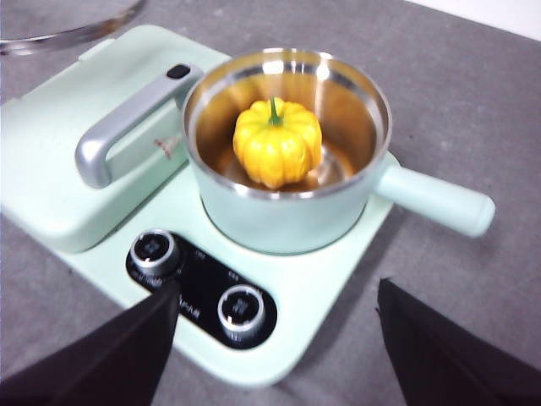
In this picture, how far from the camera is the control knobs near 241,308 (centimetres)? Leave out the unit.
26.8
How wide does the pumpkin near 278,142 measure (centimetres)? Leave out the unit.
7.8
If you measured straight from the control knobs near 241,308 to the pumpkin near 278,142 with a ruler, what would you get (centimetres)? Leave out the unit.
13.6
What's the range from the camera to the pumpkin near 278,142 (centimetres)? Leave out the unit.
31.6
